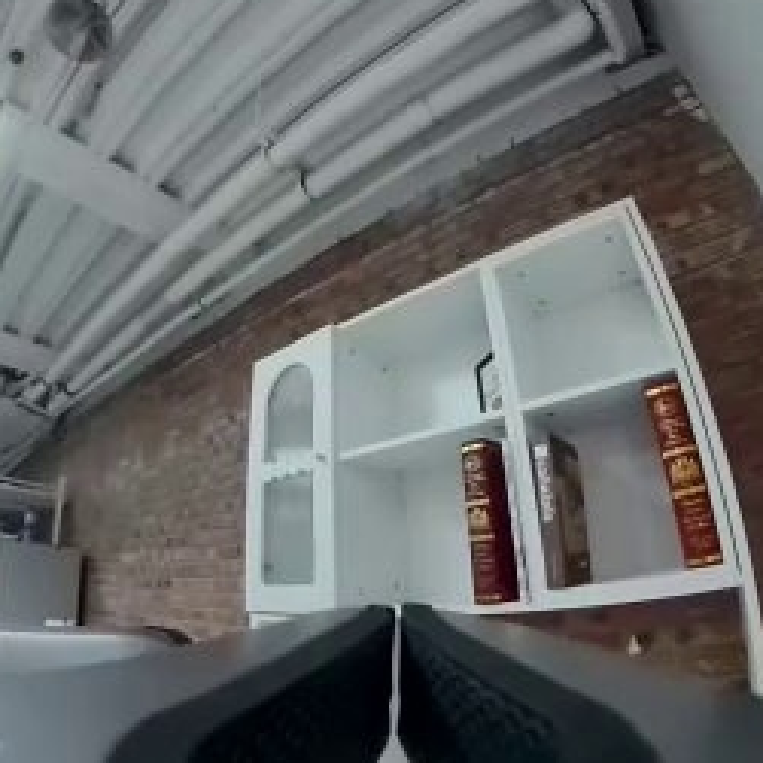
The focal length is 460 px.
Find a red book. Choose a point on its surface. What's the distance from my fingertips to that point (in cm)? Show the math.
Where the fingertips would meet: pixel (382, 602), depth: about 10.7 cm
Red book: pixel (481, 521), depth: about 73.6 cm
Ahead = object depth - fingertip depth = 73.6 - 10.7 = 62.9 cm
Right of the fingertips: about 12.3 cm
Down from the fingertips: about 17.0 cm
Straight-line distance = sqrt(ahead^2 + right^2 + down^2) = sqrt(62.9^2 + 12.3^2 + 17.0^2) = 66.3 cm
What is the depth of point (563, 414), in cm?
79.4
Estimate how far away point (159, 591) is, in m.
1.81
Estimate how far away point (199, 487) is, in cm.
181.1
